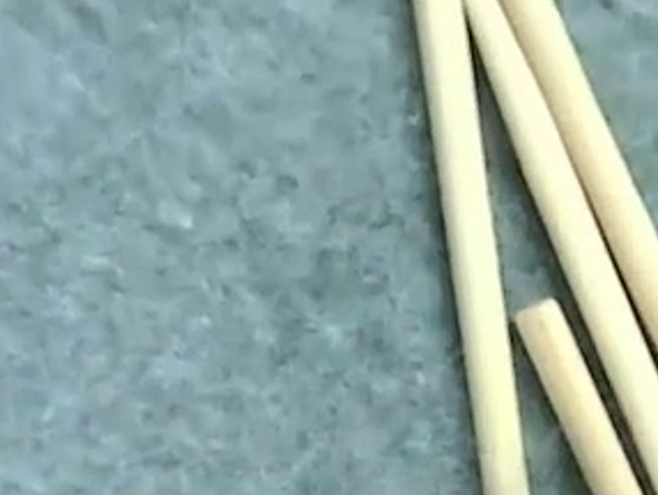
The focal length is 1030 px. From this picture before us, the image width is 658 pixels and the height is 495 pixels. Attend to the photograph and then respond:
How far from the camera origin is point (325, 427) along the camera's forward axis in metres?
0.13

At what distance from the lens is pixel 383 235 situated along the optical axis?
0.420 ft

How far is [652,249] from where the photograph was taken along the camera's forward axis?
0.12m

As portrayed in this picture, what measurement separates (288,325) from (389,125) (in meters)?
0.03

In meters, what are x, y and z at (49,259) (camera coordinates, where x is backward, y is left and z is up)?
(-0.131, 0.033, -0.002)

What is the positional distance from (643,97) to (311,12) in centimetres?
4.1

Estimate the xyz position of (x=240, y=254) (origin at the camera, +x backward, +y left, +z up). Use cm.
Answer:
(-13.0, 1.1, -0.1)

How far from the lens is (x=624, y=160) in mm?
126

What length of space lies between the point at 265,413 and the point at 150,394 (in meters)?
0.01

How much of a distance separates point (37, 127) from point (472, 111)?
0.169ft

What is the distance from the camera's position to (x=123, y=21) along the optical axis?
130 millimetres

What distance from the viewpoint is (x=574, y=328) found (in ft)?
0.41

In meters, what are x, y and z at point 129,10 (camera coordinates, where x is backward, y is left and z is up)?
(-0.130, 0.023, 0.028)

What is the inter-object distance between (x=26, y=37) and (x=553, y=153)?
0.06 metres

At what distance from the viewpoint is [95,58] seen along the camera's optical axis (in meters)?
0.13

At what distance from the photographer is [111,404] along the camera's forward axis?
0.430ft

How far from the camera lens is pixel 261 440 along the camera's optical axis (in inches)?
5.10
